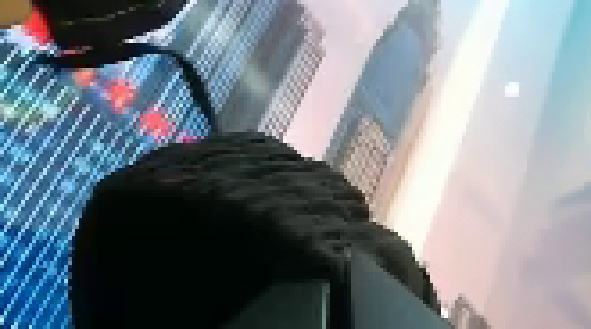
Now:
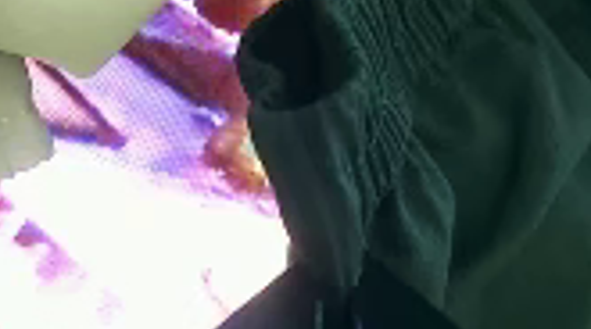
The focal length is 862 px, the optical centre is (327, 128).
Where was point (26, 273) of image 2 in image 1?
out of view
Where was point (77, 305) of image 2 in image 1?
out of view
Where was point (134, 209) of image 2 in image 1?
out of view
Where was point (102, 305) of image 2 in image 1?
out of view
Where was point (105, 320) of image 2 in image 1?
out of view
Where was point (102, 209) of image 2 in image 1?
out of view
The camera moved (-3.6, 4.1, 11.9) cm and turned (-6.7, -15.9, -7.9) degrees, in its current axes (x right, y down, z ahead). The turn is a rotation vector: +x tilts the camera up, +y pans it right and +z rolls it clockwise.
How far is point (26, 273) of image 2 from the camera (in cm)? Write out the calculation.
Same point in image 1: out of view, so can't triangulate
Depth by eye ~ 22.2 cm
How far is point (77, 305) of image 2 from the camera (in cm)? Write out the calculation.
Same point in image 1: out of view, so can't triangulate
Depth by eye ~ 22.9 cm
